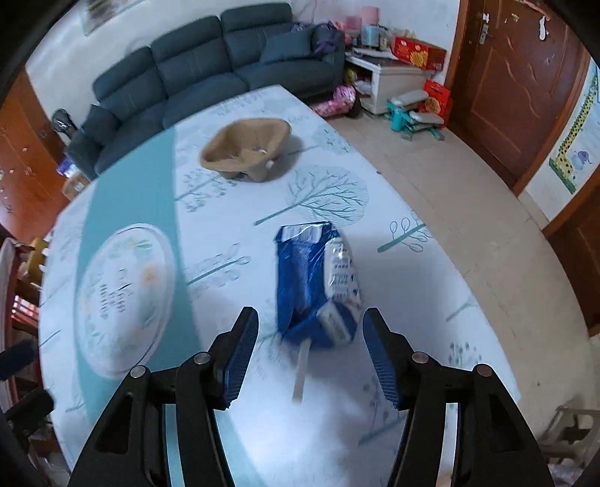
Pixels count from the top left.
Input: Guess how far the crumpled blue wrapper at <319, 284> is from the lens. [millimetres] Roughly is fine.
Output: ~183 mm
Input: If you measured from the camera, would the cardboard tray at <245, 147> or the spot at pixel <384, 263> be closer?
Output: the spot at pixel <384, 263>
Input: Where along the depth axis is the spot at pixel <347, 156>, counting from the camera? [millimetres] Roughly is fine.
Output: ~308 mm
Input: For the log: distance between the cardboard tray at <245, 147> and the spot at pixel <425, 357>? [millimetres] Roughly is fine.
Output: ~326 mm
